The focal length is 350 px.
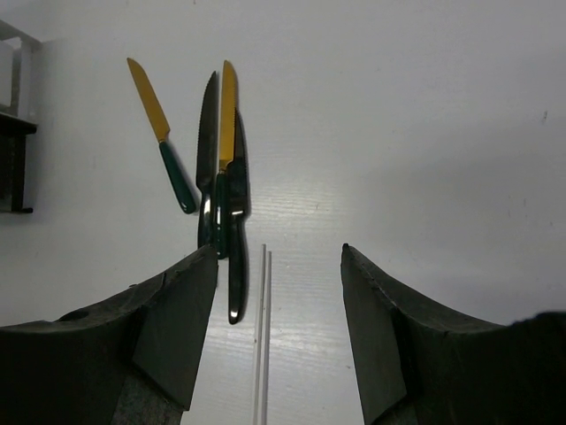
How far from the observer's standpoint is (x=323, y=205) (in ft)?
1.01

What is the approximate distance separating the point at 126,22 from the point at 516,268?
0.46m

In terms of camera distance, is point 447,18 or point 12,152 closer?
point 447,18

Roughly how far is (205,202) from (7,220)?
0.935 ft

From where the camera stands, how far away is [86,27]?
1.355ft

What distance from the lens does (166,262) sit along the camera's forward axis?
13.82 inches

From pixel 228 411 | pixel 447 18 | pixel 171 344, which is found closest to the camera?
pixel 171 344

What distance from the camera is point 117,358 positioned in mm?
65

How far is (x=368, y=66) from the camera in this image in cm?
30.5

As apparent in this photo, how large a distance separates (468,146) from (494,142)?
1.9 cm

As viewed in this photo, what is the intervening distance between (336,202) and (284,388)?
17.0 cm

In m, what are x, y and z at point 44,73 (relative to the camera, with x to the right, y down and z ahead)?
(-0.306, -0.170, 0.428)

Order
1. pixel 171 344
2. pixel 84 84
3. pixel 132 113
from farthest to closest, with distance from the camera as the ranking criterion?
pixel 84 84, pixel 132 113, pixel 171 344

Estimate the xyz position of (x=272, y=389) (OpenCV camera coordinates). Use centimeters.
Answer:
(-1.6, 15.9, 30.7)

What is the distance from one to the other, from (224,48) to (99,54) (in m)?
0.17

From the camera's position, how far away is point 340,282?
11.71 inches

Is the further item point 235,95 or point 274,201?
point 235,95

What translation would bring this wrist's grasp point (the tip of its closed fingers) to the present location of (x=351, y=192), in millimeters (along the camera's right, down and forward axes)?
(58, -34, 151)

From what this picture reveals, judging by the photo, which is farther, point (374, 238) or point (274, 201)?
point (274, 201)

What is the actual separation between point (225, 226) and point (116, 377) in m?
0.26

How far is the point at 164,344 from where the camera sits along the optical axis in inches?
3.46

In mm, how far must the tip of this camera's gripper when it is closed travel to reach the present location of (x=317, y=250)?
160

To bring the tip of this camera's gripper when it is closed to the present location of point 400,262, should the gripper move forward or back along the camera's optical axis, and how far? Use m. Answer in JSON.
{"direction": "forward", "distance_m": 0.135}

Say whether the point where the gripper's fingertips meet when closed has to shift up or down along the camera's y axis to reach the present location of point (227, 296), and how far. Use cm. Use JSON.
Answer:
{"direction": "down", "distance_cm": 6.2}

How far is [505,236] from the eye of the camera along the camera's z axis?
10.32 inches

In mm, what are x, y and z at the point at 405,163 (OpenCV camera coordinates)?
(96, -39, 289)

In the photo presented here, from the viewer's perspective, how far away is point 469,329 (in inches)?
2.37
